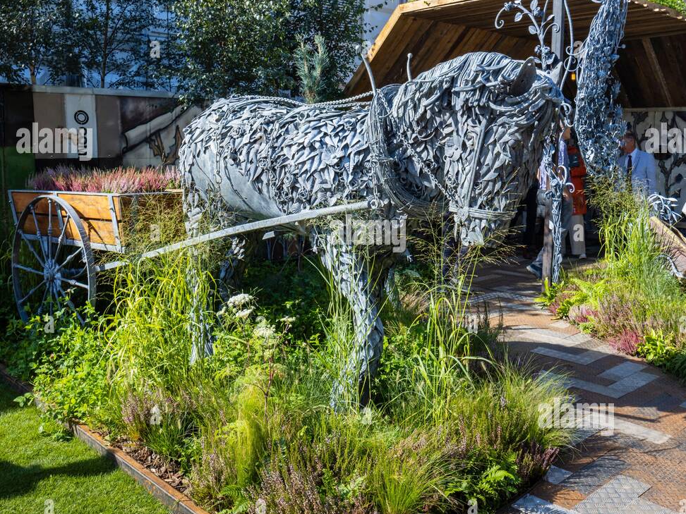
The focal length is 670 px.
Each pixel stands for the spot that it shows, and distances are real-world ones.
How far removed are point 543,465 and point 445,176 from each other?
5.58 ft

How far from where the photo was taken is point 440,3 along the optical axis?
864 cm

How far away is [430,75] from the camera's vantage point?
320cm

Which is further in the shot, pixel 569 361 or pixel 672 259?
pixel 672 259

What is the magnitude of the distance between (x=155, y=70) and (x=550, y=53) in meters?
5.49

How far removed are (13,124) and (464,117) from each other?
5914 mm

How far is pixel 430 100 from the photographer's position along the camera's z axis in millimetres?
3166

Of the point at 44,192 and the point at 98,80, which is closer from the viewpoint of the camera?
the point at 44,192

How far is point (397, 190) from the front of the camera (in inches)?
132

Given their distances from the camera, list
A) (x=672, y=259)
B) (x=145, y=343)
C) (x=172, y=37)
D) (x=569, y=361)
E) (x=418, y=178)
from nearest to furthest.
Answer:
1. (x=418, y=178)
2. (x=145, y=343)
3. (x=569, y=361)
4. (x=672, y=259)
5. (x=172, y=37)

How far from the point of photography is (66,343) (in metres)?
5.07

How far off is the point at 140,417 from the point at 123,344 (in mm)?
526

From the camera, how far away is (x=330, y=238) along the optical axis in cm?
363

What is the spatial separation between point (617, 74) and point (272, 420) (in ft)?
34.2

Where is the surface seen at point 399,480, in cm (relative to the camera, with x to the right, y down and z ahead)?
(27, 106, 316)

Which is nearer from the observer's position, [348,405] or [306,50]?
[348,405]

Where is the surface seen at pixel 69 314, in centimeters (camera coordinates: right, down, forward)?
(-222, 47, 554)

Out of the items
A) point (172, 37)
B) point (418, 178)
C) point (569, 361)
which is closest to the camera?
point (418, 178)

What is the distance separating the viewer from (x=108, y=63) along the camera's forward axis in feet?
32.1

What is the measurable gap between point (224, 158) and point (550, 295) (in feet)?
14.5

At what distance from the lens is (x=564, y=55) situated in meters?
7.98

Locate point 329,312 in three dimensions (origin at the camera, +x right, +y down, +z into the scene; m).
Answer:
(-0.09, 0.36, 4.34)

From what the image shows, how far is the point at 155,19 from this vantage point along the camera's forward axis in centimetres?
976
